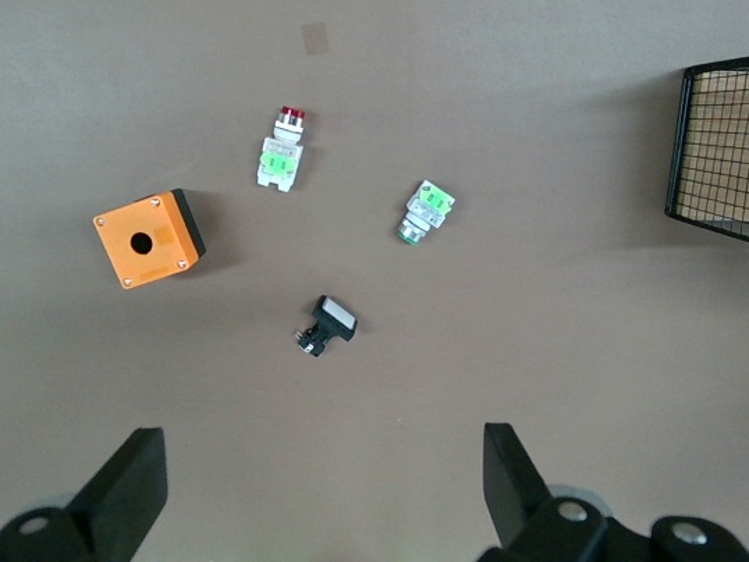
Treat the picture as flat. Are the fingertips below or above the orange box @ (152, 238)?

The fingertips appear below the orange box @ (152, 238) in the picture.

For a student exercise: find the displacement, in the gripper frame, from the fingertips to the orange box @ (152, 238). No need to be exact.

8 inches left, then 1 inch up, then 14 inches forward.

